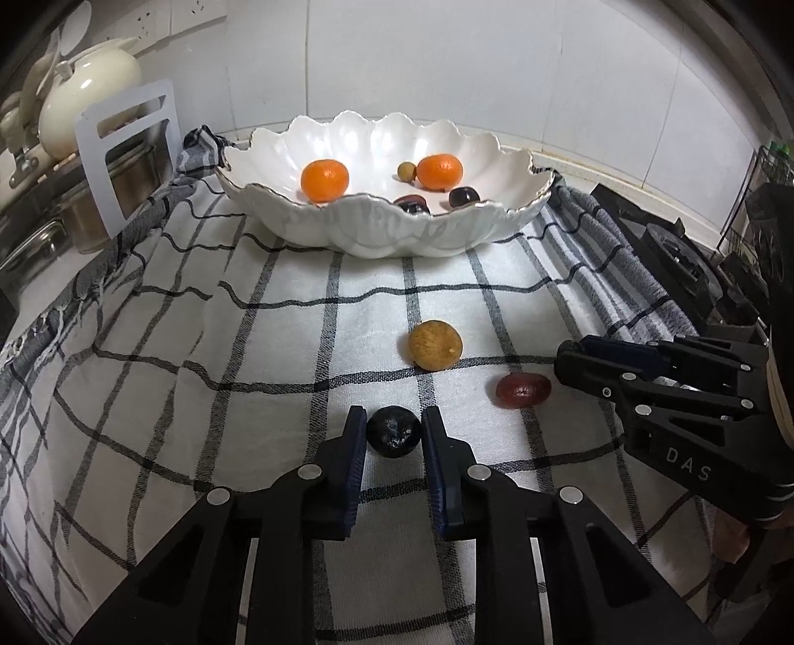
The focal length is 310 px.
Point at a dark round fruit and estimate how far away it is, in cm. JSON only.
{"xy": [392, 428], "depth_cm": 12.0}
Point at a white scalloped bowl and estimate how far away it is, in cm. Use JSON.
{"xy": [362, 223], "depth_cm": 14.6}
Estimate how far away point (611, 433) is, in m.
0.136
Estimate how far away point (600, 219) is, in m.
0.228
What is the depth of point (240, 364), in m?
0.151
